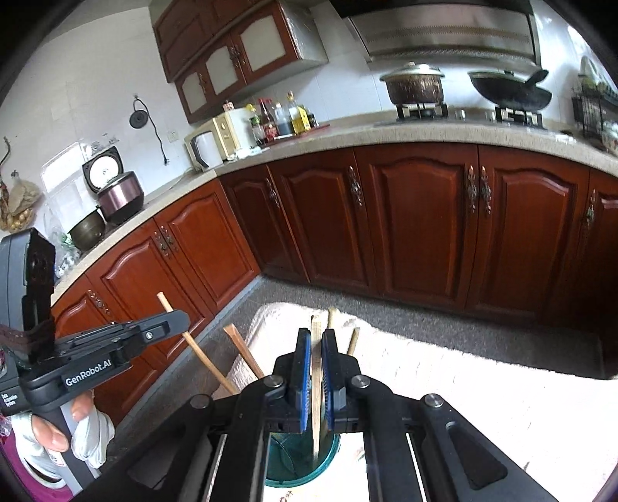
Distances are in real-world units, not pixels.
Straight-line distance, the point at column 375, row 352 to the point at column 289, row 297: one hundred nine centimetres.
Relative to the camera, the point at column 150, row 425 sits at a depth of eighty-four centimetres.
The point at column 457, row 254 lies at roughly seventy-three centimetres from the camera.
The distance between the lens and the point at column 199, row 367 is one hundred twelve centimetres.
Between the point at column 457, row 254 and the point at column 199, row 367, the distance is one hundred thirty-four centimetres.
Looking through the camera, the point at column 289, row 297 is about one hundred thirty-eight centimetres away.
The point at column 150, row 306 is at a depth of ninety-six centimetres.
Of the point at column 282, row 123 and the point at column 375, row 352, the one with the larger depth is the point at column 282, row 123.
